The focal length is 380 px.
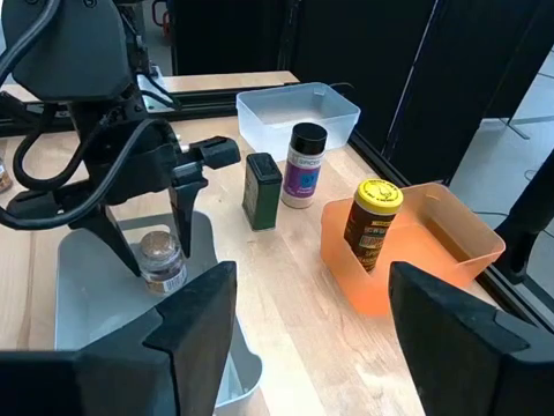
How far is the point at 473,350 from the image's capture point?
6.6 centimetres

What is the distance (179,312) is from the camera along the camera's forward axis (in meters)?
0.072

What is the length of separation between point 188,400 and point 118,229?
26.7 centimetres

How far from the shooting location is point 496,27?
5.025 ft

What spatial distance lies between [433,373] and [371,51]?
59.79 inches

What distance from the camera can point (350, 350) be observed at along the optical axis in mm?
373

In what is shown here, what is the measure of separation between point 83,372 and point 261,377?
0.247 metres

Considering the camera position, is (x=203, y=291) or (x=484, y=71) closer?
(x=203, y=291)

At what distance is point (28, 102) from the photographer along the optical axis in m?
0.606

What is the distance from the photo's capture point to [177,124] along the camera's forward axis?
2.136 ft

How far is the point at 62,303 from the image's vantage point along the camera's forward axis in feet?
0.972

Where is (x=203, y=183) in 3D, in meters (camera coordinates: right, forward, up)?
(-0.064, 0.324, 0.021)

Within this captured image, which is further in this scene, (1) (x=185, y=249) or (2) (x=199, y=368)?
(1) (x=185, y=249)

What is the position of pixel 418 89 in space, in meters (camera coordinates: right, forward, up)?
(0.611, 1.609, 0.511)

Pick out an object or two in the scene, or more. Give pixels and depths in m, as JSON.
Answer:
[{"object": "bin", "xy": [90, 312], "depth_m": 0.364}, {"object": "dark green tin", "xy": [261, 191], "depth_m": 0.439}]

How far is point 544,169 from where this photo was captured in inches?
53.42

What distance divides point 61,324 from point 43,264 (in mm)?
155

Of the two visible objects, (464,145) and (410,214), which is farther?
(464,145)
